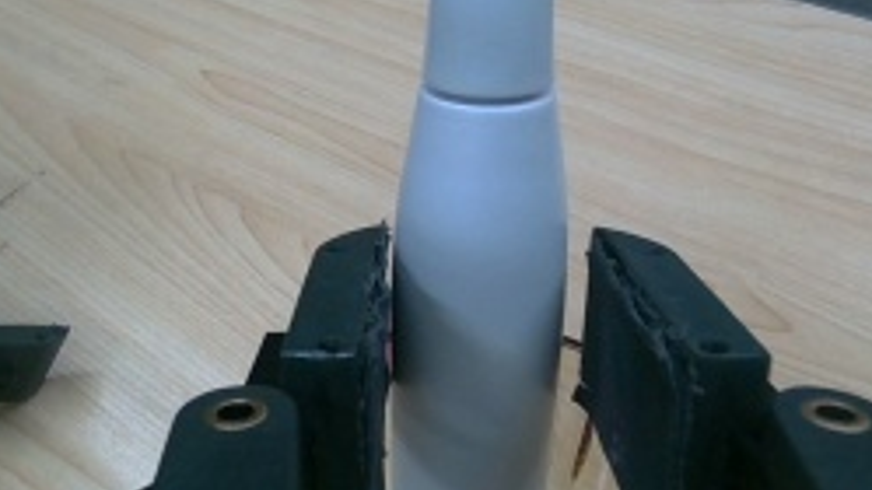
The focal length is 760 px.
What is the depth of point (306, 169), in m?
0.293
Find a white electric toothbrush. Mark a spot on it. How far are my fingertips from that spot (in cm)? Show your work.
Where the fingertips would meet: pixel (482, 285), depth ≈ 11.2 cm
White electric toothbrush: pixel (481, 204), depth ≈ 8.7 cm
Ahead = object depth − fingertip depth = 8.7 − 11.2 = -2.5 cm
Right of the fingertips ≈ -0.2 cm
Down from the fingertips ≈ -1.1 cm
Distance = √(ahead² + right² + down²) = √((-2.5)² + (-0.2)² + (-1.1)²) = 2.7 cm
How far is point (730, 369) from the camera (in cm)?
7.1
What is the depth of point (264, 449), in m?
0.064
